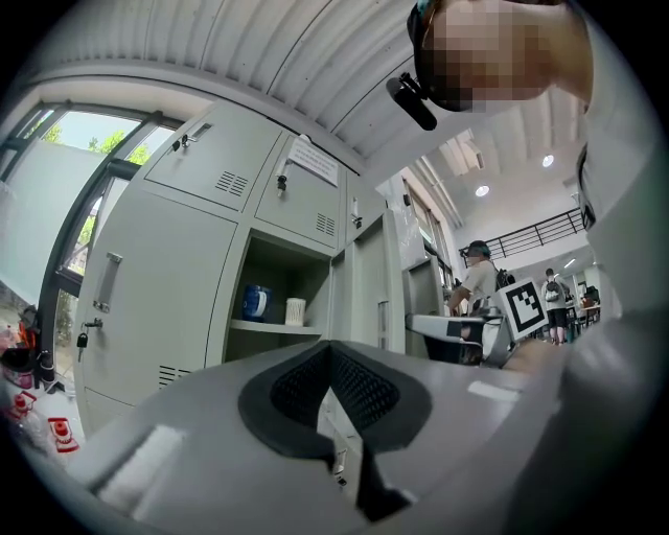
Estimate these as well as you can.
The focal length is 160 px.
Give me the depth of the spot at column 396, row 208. About 945 mm.
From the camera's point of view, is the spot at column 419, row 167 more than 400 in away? No.
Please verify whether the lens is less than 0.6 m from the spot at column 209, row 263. Yes.
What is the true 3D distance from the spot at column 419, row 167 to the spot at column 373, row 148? About 3556 mm.
